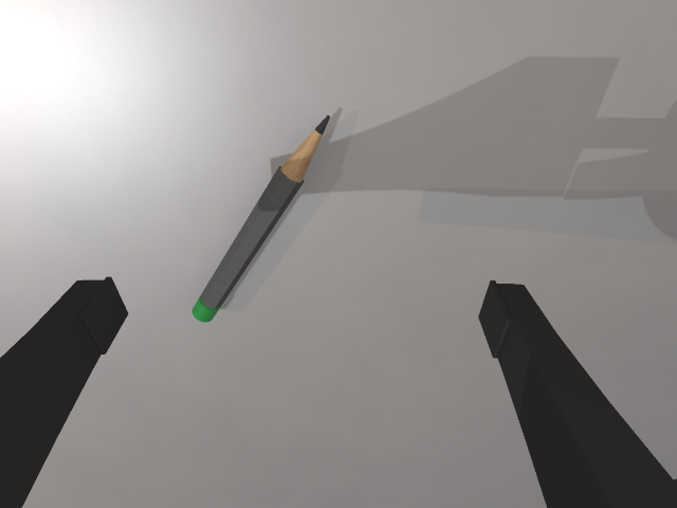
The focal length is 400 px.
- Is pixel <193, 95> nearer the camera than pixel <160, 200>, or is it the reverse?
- Pixel <193, 95>, I think.
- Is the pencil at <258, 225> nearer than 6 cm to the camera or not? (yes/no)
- no
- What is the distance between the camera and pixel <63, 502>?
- Estimated at 31.8 cm.
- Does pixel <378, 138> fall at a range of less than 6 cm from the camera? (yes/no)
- no
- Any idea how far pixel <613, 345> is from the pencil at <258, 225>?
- Best guess: 18.3 cm.
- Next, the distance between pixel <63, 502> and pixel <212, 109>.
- Roughly 35.6 cm in a straight line.
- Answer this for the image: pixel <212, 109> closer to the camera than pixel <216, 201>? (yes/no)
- yes
